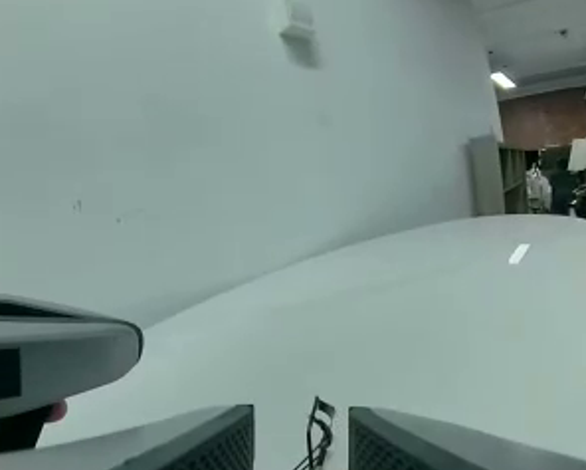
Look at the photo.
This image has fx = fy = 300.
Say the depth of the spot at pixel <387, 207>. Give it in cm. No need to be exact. Approx. 89 cm
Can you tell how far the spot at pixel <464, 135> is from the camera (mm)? Approx. 1333 mm
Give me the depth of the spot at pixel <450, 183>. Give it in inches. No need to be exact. Approx. 47 in
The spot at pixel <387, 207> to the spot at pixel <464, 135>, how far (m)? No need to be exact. Approx. 0.82 m
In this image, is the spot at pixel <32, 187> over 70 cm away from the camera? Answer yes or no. No
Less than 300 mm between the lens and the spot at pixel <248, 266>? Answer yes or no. No
